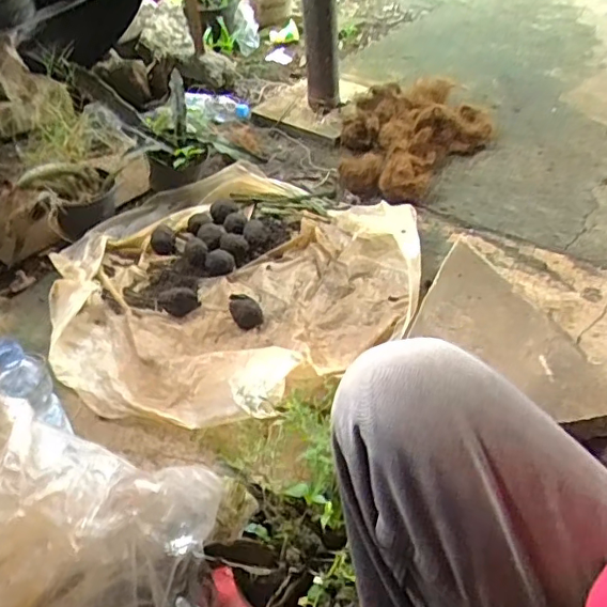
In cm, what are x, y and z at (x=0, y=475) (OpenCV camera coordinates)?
(-25.2, 14.3, 49.7)

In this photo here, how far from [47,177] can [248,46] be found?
1.15 meters

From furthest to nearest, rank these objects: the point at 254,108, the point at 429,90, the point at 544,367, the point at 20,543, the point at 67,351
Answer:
the point at 254,108
the point at 429,90
the point at 67,351
the point at 544,367
the point at 20,543

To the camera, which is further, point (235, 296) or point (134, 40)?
point (134, 40)

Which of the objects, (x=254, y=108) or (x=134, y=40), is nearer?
(x=254, y=108)

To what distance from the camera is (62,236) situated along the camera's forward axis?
1.19 metres

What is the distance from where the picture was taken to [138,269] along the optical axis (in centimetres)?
115.2

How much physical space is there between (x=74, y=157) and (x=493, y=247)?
0.85 m

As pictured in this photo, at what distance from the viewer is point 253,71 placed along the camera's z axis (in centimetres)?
195.5

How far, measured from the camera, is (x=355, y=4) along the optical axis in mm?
2355

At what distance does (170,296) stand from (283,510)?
0.54 meters

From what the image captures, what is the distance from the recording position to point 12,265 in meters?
1.23

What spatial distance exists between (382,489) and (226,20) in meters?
1.91

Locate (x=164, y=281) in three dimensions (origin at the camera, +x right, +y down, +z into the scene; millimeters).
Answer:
(-267, -42, 1142)

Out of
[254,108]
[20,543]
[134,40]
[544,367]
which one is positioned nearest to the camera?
[20,543]

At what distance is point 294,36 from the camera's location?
199.6cm

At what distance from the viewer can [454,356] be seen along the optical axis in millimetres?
407

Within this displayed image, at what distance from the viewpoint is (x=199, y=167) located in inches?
53.96

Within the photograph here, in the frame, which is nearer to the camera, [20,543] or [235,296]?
[20,543]

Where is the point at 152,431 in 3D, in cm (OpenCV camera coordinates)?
(-22.6, 19.1, 89.0)

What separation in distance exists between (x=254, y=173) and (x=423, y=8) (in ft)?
4.35

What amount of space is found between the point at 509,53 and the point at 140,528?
178.0cm

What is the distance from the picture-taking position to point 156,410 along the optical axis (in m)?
0.88
